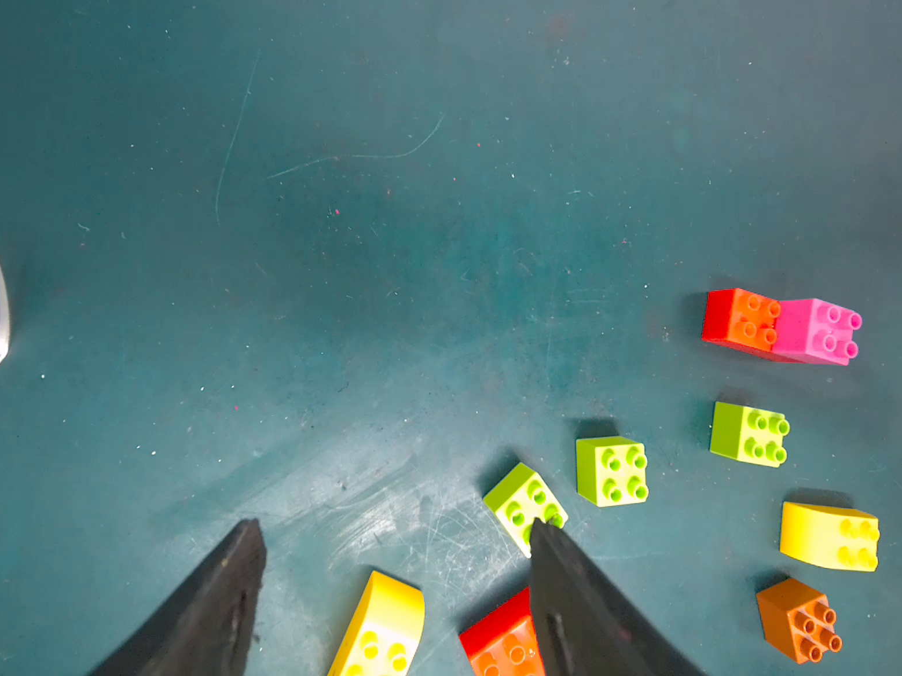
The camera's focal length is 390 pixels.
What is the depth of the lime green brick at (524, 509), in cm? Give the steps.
Actual size ≈ 3.1 cm
Edges: (503, 526), (549, 490)
Apparent size = sqrt((549 - 503)^2 + (526 - 490)^2) = 58 px
Depth = focal length * actual size / apparent size = 390 * 3.1 / 58 = 20.8 cm
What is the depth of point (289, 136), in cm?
21.6
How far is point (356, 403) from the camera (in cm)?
21.7
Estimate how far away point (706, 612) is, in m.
0.248
